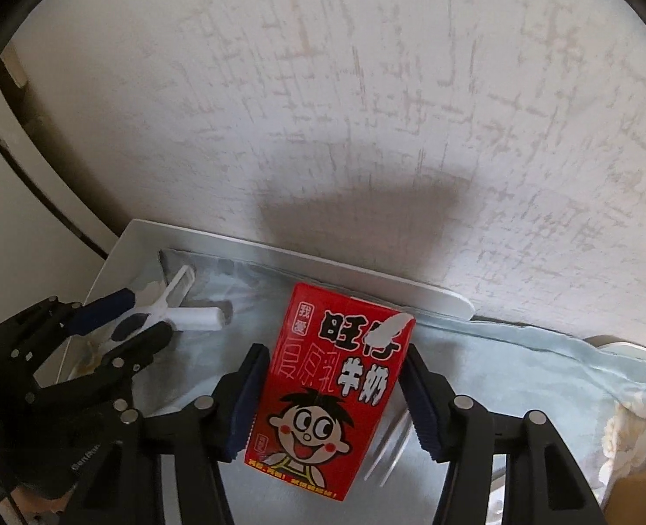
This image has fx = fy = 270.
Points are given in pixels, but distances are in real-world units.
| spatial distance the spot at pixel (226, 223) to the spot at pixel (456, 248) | 14.3 cm |
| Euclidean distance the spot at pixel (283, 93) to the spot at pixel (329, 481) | 14.7 cm |
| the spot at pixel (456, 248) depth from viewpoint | 11.8 cm |
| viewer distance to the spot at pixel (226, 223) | 17.5 cm |
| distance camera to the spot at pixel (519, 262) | 10.4 cm |
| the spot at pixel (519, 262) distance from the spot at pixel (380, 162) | 8.2 cm |
